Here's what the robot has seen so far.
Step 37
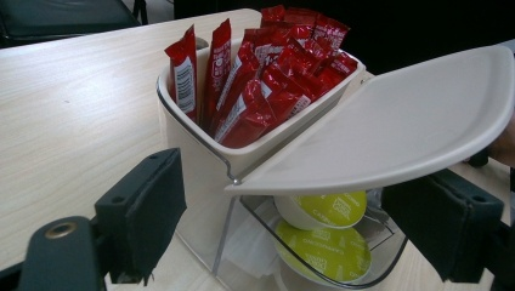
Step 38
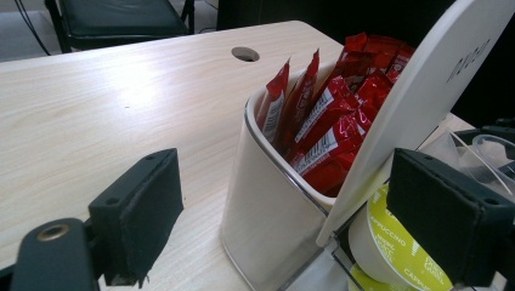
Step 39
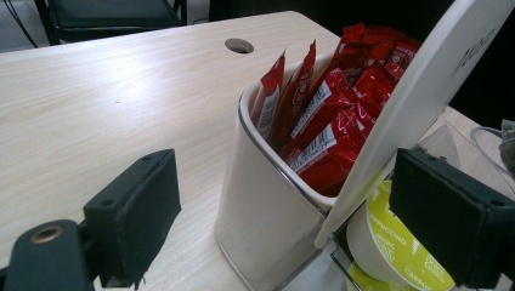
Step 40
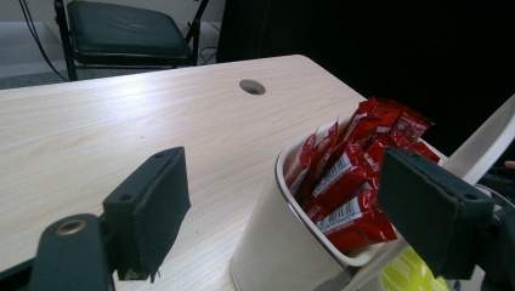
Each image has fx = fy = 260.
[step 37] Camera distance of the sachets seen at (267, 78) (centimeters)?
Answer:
The depth of the sachets seen at (267, 78) is 14.0 cm.
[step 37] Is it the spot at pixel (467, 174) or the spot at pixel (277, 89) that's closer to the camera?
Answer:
Between the spot at pixel (467, 174) and the spot at pixel (277, 89), the one closer to the camera is the spot at pixel (277, 89).
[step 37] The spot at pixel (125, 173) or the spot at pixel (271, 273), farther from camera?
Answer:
Ranking the spot at pixel (125, 173) and the spot at pixel (271, 273) by depth, the farther comes out as the spot at pixel (125, 173).
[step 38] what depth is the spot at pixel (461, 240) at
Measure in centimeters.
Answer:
The camera's distance to the spot at pixel (461, 240) comes out to 6.2 cm.
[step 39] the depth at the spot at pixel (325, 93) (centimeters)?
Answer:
The z-distance from the camera to the spot at pixel (325, 93) is 12.8 cm.
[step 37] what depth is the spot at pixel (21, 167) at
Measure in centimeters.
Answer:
The camera's distance to the spot at pixel (21, 167) comes out to 22.7 cm.
